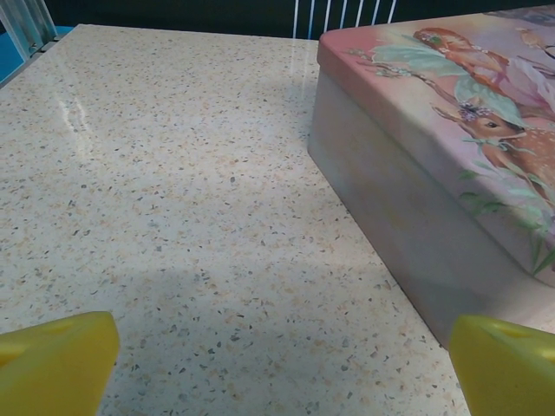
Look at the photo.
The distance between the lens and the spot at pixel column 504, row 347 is 7.2 centimeters.
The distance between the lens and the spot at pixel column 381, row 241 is 19.2 centimeters.
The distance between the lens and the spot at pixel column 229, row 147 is 25.9 centimeters.
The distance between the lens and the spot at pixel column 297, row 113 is 29.5 centimeters.
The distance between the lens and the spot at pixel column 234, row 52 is 37.0 centimeters.
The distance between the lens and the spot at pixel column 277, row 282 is 18.4 centimeters.
